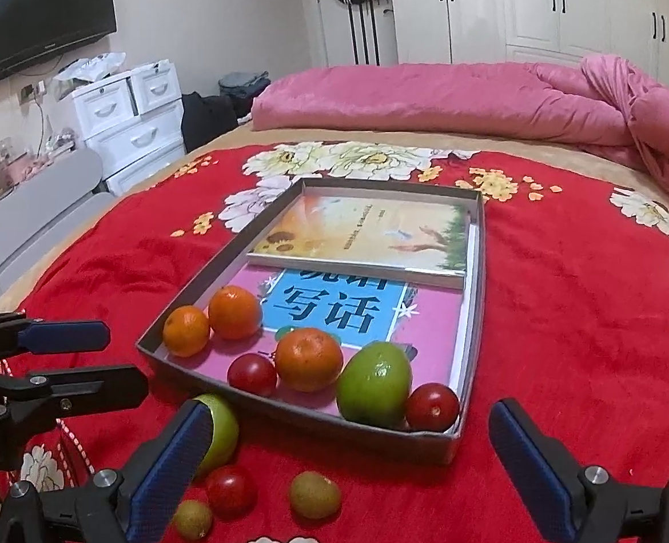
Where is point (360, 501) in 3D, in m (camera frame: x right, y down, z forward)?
(0.012, 0.120, 0.155)

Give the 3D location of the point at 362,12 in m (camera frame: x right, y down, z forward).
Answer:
(0.215, -2.429, 2.608)

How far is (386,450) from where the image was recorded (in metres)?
0.167

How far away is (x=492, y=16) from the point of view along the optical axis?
1.797 metres

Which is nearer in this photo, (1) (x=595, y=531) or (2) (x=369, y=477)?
(1) (x=595, y=531)

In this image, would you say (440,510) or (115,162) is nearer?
(440,510)

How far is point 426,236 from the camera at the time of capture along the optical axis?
1.093 feet

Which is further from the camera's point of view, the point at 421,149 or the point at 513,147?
the point at 513,147

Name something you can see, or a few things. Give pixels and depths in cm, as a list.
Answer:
- green fruit (373, 386): 16.8 cm
- grey tray (299, 417): 17.3 cm
- rolled pink duvet (471, 92): 65.6 cm
- red tomato (231, 491): 15.5 cm

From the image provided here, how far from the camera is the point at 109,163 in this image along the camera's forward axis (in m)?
1.169

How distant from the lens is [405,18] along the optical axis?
6.750 ft

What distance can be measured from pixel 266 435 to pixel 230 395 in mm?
34

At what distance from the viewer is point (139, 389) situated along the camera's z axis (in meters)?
0.121

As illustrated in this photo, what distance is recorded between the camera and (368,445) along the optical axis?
0.170 m

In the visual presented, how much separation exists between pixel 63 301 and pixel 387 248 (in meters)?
0.375

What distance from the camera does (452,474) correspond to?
15.7 centimetres

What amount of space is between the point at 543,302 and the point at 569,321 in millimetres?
27

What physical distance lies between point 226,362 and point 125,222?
1.175ft
